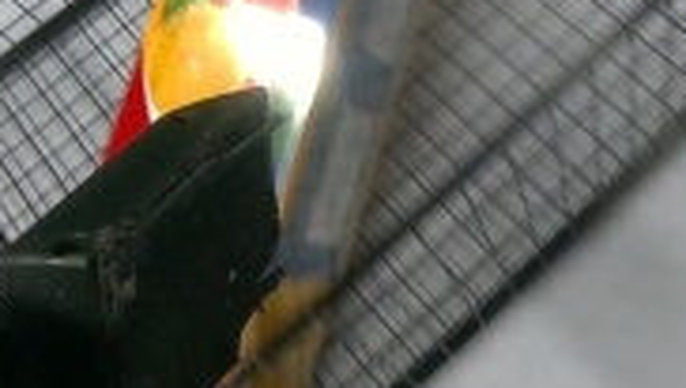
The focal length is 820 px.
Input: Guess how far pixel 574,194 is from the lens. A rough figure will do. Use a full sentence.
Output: From the lens, pixel 574,194 is about 26 cm away.
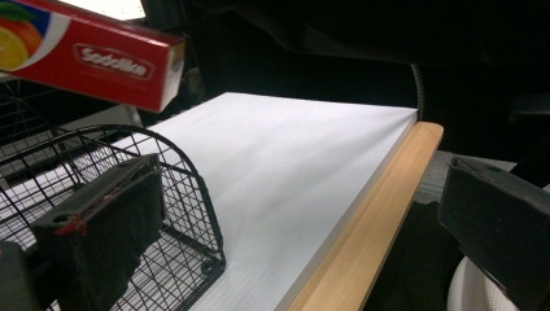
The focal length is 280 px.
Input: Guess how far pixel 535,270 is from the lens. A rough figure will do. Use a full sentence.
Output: From the lens, pixel 535,270 is about 6 cm away.
